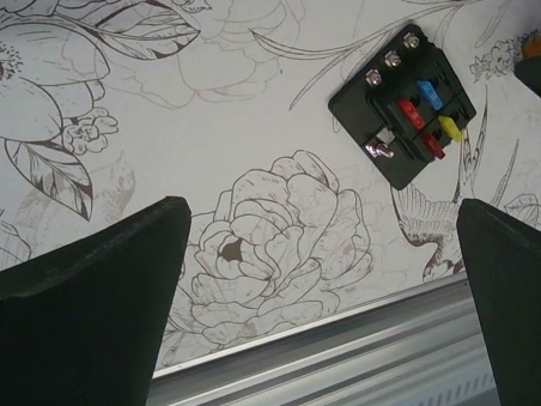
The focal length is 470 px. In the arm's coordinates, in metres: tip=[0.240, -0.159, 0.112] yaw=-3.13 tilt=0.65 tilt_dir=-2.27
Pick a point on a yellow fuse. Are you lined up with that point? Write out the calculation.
Yellow fuse: at (449, 125)
Where the gripper would land if lowered straight down: (218, 111)
Offset right in the image ~ 0.128 m
Offset up in the image ~ -0.018 m
Image right, in the arm's axes = (cos(yaw), sin(yaw)) = (cos(-3.13), sin(-3.13)) = (-1.000, -0.012)
Image up, in the arm's axes = (-sin(yaw), cos(yaw)) = (0.012, -1.000)
Move = offset right * image right + offset up * image up = 0.128 * (-1.000, -0.012) + (-0.018) * (0.012, -1.000) = (-0.128, 0.016) m
Goal = tip + move = (0.240, -0.159) + (-0.128, 0.016) = (0.112, -0.143) m
Length of the move = sqrt((-0.128)**2 + 0.016**2) = 0.129 m
Lined up (within 0.02 m)? 0.129 >= 0.02, so no
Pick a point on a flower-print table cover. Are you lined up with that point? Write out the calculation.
Flower-print table cover: at (156, 22)
Where the gripper would land if lowered straight down: (218, 111)
Offset right in the image ~ -0.024 m
Offset up in the image ~ 0.046 m
Image right, in the arm's axes = (cos(yaw), sin(yaw)) = (cos(-3.13), sin(-3.13)) = (-1.000, -0.012)
Image up, in the arm's axes = (-sin(yaw), cos(yaw)) = (0.012, -1.000)
Move = offset right * image right + offset up * image up = -0.024 * (-1.000, -0.012) + 0.046 * (0.012, -1.000) = (0.025, -0.046) m
Goal = tip + move = (0.240, -0.159) + (0.025, -0.046) = (0.265, -0.205) m
Length of the move = sqrt(0.025**2 + (-0.046)**2) = 0.052 m
Lined up (within 0.02 m)? 0.052 >= 0.02, so no
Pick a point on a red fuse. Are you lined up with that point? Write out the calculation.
Red fuse: at (406, 105)
Where the gripper would land if lowered straight down: (218, 111)
Offset right in the image ~ 0.095 m
Offset up in the image ~ -0.002 m
Image right, in the arm's axes = (cos(yaw), sin(yaw)) = (cos(-3.13), sin(-3.13)) = (-1.000, -0.012)
Image up, in the arm's axes = (-sin(yaw), cos(yaw)) = (0.012, -1.000)
Move = offset right * image right + offset up * image up = 0.095 * (-1.000, -0.012) + (-0.002) * (0.012, -1.000) = (-0.095, 0.001) m
Goal = tip + move = (0.240, -0.159) + (-0.095, 0.001) = (0.145, -0.158) m
Length of the move = sqrt((-0.095)**2 + 0.001**2) = 0.095 m
Lined up (within 0.02 m)? 0.095 >= 0.02, so no
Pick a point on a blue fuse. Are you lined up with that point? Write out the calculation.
Blue fuse: at (427, 91)
Where the gripper would land if lowered straight down: (218, 111)
Offset right in the image ~ 0.109 m
Offset up in the image ~ 0.005 m
Image right, in the arm's axes = (cos(yaw), sin(yaw)) = (cos(-3.13), sin(-3.13)) = (-1.000, -0.012)
Image up, in the arm's axes = (-sin(yaw), cos(yaw)) = (0.012, -1.000)
Move = offset right * image right + offset up * image up = 0.109 * (-1.000, -0.012) + 0.005 * (0.012, -1.000) = (-0.109, -0.006) m
Goal = tip + move = (0.240, -0.159) + (-0.109, -0.006) = (0.131, -0.165) m
Length of the move = sqrt((-0.109)**2 + (-0.006)**2) = 0.109 m
Lined up (within 0.02 m)? 0.109 >= 0.02, so no
